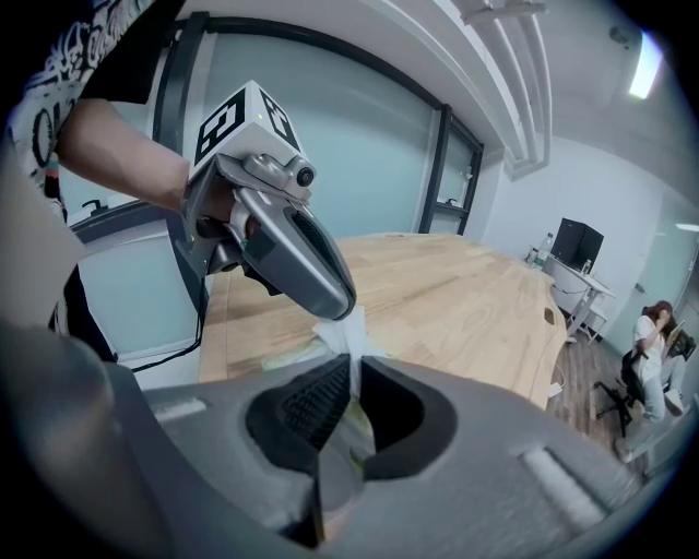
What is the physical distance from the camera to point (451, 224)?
1.887 m

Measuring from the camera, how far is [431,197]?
1.297 m

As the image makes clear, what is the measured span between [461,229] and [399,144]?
60.54 inches

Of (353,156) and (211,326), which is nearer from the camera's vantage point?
(211,326)

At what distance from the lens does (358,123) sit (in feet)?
2.610

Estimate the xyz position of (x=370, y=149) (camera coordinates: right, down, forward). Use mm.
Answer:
(119, -824, 920)

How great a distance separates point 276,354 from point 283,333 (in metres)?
0.036

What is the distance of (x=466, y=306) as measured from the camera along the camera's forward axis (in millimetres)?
317

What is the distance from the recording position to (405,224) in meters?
1.425

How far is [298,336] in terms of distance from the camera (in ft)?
0.708

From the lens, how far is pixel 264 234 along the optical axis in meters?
0.089

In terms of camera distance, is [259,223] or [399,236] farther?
[399,236]

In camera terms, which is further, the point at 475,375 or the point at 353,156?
the point at 353,156

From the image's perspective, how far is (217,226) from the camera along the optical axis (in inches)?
4.54

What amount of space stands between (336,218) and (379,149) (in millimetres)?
568

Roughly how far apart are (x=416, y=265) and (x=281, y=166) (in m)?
0.451

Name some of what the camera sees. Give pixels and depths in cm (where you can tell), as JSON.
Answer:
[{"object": "wet wipe", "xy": [345, 329], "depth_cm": 11.8}, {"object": "pack", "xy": [293, 357]}, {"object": "tabletop", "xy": [459, 294], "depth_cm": 35.9}]

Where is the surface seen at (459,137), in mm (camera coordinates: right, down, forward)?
(1120, -1456, 1247)
